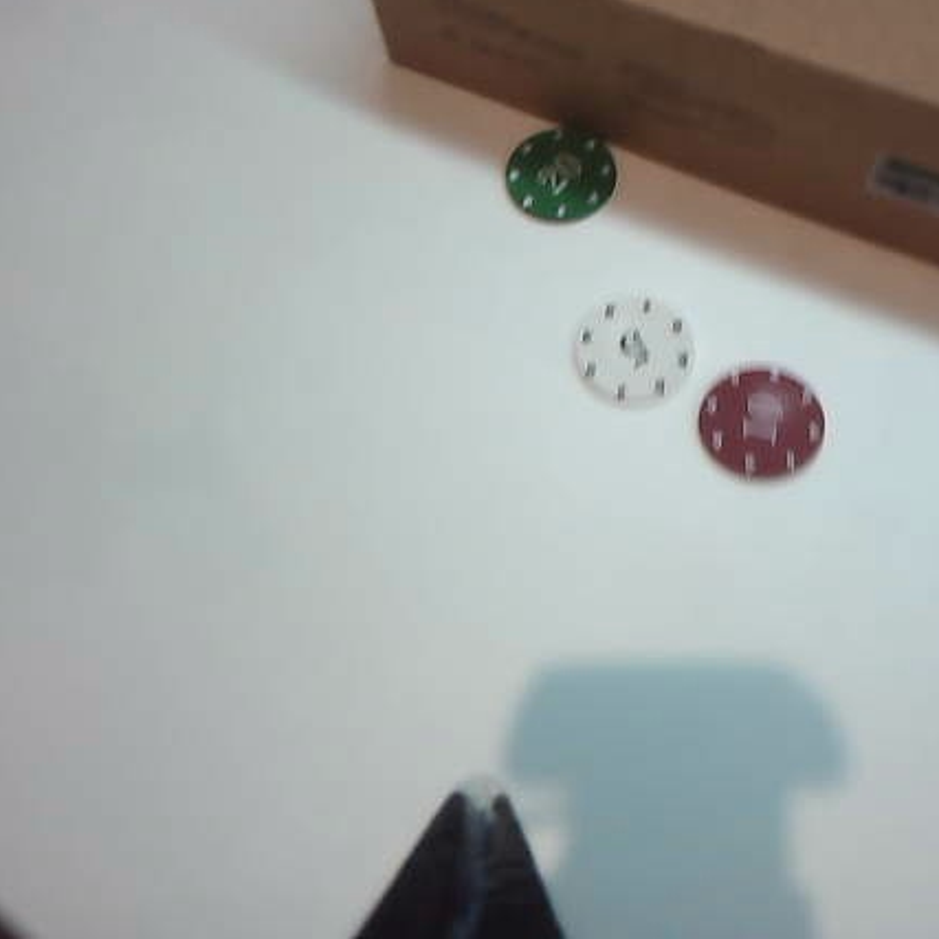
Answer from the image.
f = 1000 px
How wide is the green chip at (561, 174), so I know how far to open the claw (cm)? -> Looks like 3.8 cm.
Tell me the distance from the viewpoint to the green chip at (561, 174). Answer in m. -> Depth: 0.348 m.
